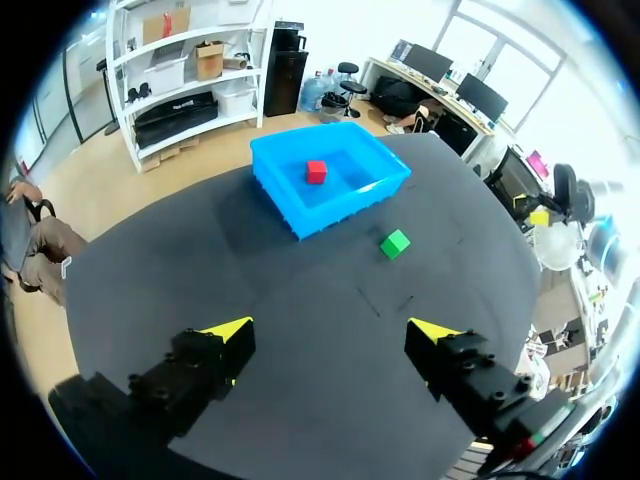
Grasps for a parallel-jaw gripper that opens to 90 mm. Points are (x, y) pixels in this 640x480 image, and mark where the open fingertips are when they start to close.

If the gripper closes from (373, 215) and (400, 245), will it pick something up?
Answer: No

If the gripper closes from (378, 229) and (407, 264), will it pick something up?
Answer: Yes

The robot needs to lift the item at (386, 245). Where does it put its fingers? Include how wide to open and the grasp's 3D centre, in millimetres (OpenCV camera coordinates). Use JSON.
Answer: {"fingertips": [[384, 229], [401, 265]], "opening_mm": 67, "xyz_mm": [100, 4, 325]}

